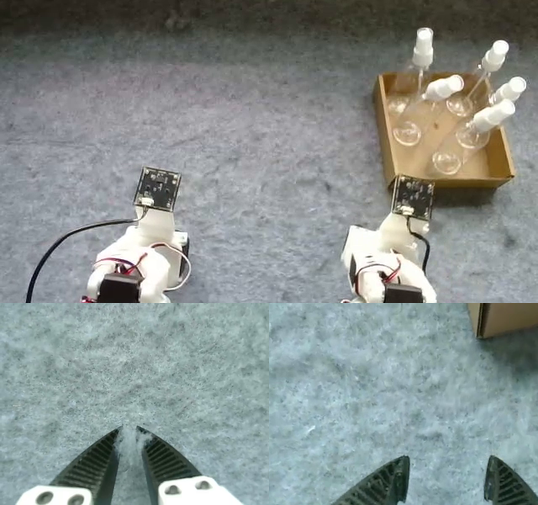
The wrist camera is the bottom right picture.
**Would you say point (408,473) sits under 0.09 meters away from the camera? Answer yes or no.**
No.

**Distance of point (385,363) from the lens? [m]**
0.155 meters.

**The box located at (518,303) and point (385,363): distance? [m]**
0.073 meters.

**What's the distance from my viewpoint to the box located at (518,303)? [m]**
0.118 meters.

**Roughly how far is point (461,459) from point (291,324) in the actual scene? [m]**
0.125 meters.

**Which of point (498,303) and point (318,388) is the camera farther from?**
Point (318,388).

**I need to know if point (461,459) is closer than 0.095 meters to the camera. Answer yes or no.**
No.

